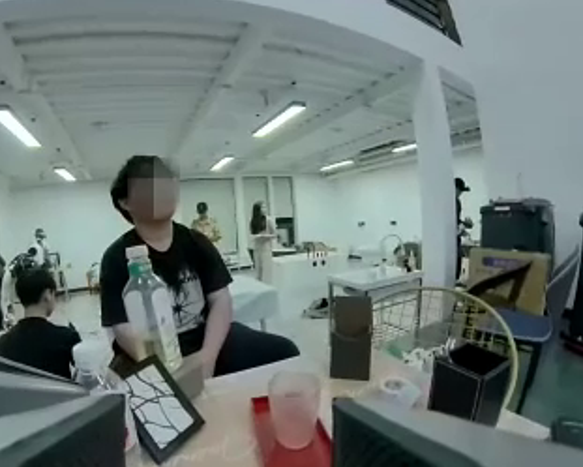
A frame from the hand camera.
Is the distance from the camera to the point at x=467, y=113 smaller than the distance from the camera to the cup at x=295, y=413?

no

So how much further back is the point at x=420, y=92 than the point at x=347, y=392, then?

2.03 metres

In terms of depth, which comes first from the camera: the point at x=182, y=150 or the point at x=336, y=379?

the point at x=336, y=379

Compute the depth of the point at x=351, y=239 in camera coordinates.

5.43 metres

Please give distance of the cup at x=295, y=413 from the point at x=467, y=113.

4.89 metres

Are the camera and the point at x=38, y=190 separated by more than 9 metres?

no

